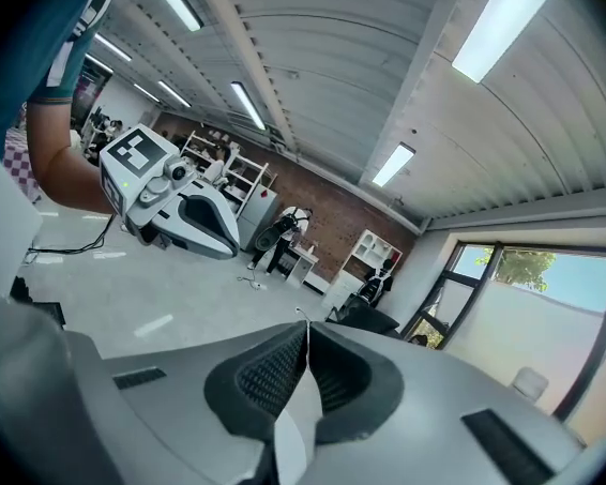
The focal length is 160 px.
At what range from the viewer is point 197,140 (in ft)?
16.940

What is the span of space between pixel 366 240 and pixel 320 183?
222.4 centimetres

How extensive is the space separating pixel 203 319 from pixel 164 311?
0.470 metres

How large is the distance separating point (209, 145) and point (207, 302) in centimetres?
602.9

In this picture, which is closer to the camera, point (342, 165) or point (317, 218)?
point (342, 165)

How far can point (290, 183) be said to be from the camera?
4.996 meters

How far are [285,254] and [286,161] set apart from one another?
10.113 ft

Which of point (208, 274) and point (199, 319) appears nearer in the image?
point (199, 319)

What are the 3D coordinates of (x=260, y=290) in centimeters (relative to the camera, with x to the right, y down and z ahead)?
(-83.4, 95.1, 306.1)

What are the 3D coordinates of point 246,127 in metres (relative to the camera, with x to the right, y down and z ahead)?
(-1.848, -3.719, 4.433)

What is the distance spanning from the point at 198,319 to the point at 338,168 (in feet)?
15.952

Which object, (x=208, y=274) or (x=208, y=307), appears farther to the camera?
(x=208, y=274)

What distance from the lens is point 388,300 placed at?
4026mm

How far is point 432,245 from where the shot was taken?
3.438 m

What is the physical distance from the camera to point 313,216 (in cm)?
485.4

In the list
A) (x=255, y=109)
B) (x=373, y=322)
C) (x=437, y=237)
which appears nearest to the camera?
(x=373, y=322)

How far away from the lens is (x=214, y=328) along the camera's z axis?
5.418 feet

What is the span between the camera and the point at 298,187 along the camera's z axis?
16.232 feet

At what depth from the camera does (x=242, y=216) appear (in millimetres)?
4475

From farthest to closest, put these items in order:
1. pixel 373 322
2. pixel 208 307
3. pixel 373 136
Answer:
pixel 373 136
pixel 208 307
pixel 373 322

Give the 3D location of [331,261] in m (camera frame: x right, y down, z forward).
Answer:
(0.848, 0.581, 4.753)

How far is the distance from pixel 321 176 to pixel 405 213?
9.121 feet

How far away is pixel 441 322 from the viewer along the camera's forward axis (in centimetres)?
237.4
